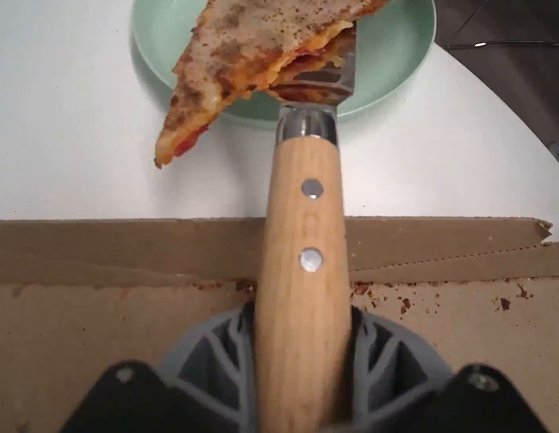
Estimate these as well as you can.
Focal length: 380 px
Please identify which of point (320, 407) and point (56, 364) is nearest the camera. Answer in a sentence.

Point (320, 407) is nearer the lens.

Need depth of point (339, 337) from the camera. Tell me briefly.

Close to 4.0 inches.

Give me the range from the camera to point (501, 419). Answer in a sentence.

It's roughly 2.5 inches from the lens.

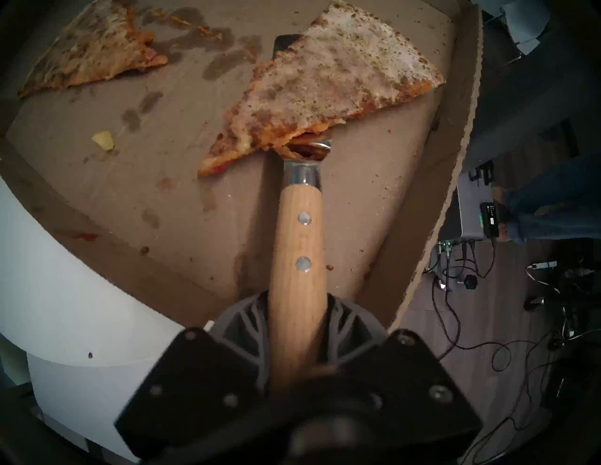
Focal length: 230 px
Please identify which of point (237, 418) and point (170, 35) is nearest the camera. Answer in a sentence.

Point (237, 418) is nearer the lens.

Need depth of point (195, 311) from the camera. Tell me briefly.

Close to 4.8 inches.

Give me the range from the camera to point (99, 202). Answer in a sentence.

It's roughly 5.8 inches from the lens.

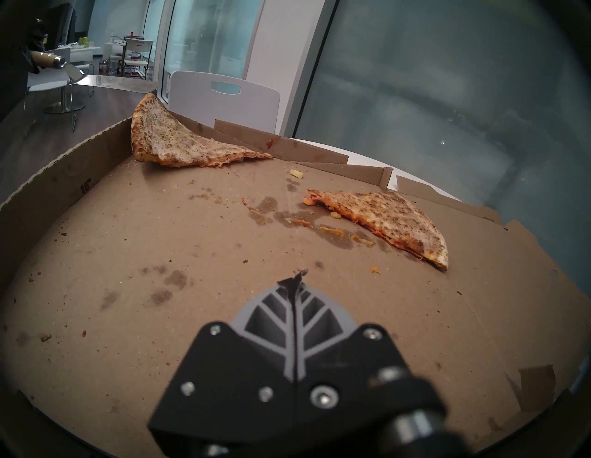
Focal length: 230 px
Please identify which of point (444, 251) and point (121, 338) is nearest the camera. Answer in a sentence.

Point (121, 338) is nearer the lens.

Need depth of point (421, 43) from the camera. Tell me briefly.

Close to 25.2 inches.

Give me the range from the camera to point (97, 155). Answer in a sentence.

It's roughly 7.7 inches from the lens.

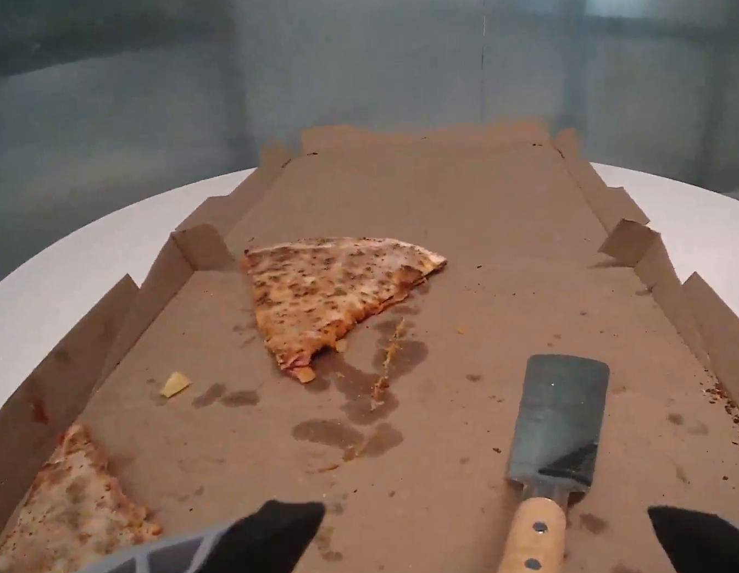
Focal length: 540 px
Please identify which of point (301, 460) and point (220, 190) is nearest the camera. Answer in a sentence.

Point (301, 460) is nearer the lens.

Need depth of point (591, 198) from the camera. Tell me briefly.

Close to 24.6 inches.

Give me the range from the camera to point (737, 278). Answer in a sentence.

It's roughly 17.7 inches from the lens.

